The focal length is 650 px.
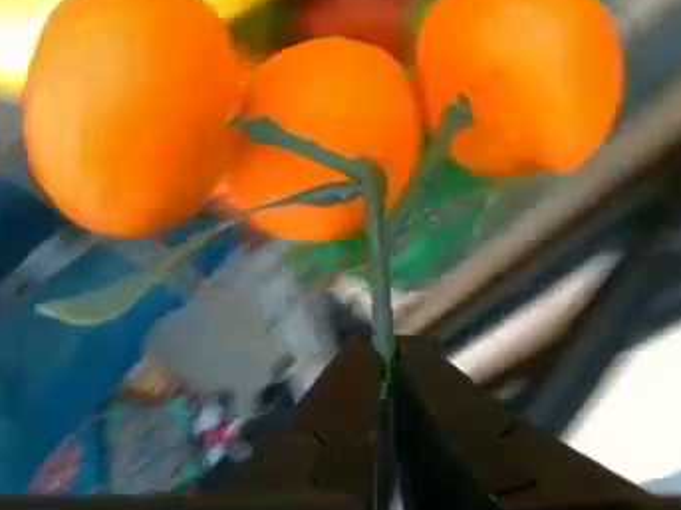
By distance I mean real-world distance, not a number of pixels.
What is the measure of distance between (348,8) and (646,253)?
146 millimetres

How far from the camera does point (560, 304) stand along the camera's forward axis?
346 mm

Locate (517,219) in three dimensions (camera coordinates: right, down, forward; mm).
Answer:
(92, -19, 338)

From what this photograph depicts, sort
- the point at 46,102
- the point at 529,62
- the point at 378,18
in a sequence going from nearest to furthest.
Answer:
1. the point at 46,102
2. the point at 529,62
3. the point at 378,18

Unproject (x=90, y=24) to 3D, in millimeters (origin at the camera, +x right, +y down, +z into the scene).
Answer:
(-39, -36, 98)

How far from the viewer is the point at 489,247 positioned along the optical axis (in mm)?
354

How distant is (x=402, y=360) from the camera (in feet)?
0.306

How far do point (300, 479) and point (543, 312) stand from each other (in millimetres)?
315

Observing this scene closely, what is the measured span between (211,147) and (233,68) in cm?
1.5

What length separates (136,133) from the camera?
0.098 metres

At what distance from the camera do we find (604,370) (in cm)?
24.7

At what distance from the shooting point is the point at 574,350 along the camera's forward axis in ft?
0.807

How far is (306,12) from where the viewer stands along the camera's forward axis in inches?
9.40

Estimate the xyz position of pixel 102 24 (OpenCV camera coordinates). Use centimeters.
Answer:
(-3.7, -3.6, 9.8)

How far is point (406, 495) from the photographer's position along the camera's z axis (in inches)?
3.46

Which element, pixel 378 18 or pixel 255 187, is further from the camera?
pixel 378 18

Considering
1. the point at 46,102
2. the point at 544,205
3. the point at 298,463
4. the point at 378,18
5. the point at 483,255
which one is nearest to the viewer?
the point at 298,463

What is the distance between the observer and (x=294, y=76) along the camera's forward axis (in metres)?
0.124

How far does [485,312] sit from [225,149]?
0.281 m

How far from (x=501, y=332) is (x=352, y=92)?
0.276 m

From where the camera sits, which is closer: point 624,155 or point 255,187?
point 255,187

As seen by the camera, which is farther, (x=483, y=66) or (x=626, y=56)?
(x=626, y=56)
